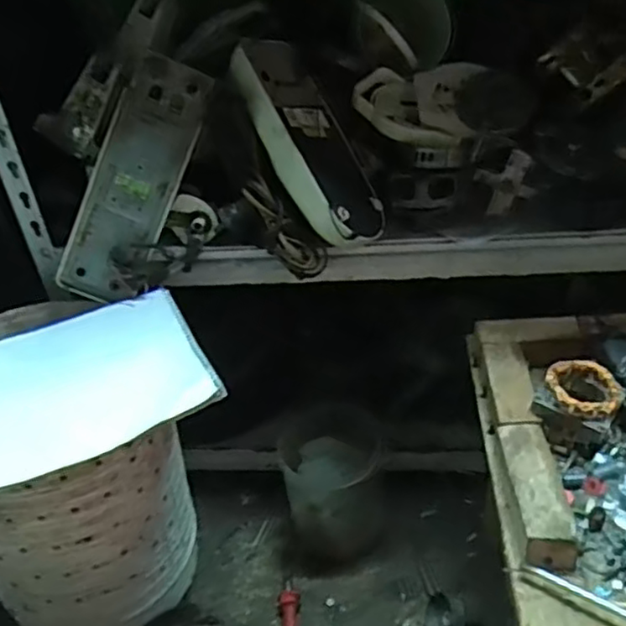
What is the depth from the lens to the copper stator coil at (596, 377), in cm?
60.5
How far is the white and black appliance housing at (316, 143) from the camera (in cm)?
75.6
